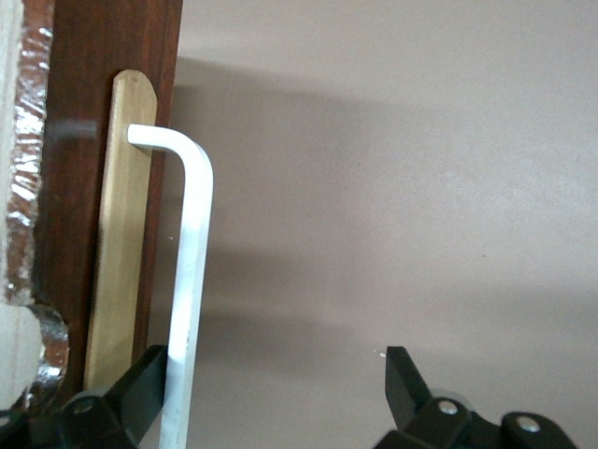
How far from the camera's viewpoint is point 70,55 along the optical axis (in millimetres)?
114

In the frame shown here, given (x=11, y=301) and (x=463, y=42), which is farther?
(x=463, y=42)

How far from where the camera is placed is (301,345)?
11.11 inches

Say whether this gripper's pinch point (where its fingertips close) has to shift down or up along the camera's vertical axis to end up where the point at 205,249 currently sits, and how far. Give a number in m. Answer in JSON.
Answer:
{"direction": "up", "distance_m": 0.054}

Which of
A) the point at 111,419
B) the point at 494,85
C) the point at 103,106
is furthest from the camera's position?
the point at 494,85

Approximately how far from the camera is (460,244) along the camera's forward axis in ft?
0.877

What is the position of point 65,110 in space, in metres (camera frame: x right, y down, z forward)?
(-0.075, -0.037, 0.114)

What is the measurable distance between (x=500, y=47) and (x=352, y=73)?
108 mm

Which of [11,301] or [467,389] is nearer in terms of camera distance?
[11,301]

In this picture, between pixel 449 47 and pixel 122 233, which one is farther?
pixel 449 47

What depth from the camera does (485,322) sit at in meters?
0.266

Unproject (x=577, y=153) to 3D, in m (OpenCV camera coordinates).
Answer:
(0.198, -0.053, 0.257)

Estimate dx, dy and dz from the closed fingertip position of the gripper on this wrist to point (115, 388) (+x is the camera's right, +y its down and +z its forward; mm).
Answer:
(-51, -10, -47)

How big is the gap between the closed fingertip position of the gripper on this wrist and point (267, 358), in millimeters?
129

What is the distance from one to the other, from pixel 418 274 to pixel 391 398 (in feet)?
0.477

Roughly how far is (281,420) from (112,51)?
0.888 feet

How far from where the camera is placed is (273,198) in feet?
0.929

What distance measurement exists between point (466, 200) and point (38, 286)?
25.9cm

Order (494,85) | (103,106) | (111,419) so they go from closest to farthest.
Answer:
(111,419), (103,106), (494,85)

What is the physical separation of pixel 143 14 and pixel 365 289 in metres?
0.218

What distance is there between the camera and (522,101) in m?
0.261

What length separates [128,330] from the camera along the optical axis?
0.154m

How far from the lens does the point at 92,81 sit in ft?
0.406

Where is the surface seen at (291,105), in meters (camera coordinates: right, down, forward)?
(-0.008, -0.096, 0.281)

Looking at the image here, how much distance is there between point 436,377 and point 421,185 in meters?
0.144

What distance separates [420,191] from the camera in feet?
0.887

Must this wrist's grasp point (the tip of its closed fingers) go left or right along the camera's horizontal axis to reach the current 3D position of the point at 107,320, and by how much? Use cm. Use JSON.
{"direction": "left", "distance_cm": 6.5}
